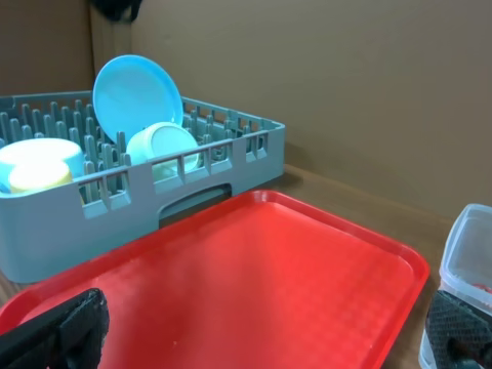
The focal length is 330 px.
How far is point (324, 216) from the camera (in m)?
0.51
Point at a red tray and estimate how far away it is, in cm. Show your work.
Location: (262, 286)
Opposite edges: (49, 279), (425, 279)
Size in pixels = 425 − 49 = 376 px
True size ≈ 41.2 cm
Depth = focal length × true size ÷ size in pixels = 330 × 41.2 ÷ 376 = 36.2 cm
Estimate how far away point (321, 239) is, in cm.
47.4
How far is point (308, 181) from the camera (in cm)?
66.8
